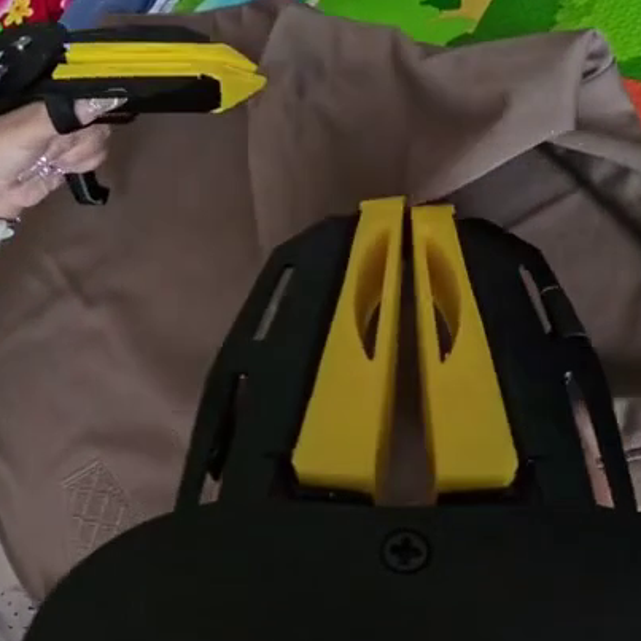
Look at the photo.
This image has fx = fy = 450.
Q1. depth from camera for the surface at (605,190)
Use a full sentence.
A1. The distance from the camera to the surface at (605,190) is 0.168 meters.

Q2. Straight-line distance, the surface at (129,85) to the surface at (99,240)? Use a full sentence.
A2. Taking depth into account, the surface at (129,85) and the surface at (99,240) are 0.308 meters apart.

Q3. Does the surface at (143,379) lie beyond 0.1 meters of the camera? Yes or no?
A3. yes

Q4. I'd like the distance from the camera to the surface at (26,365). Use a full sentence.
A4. By my estimate, the surface at (26,365) is 0.494 meters from the camera.

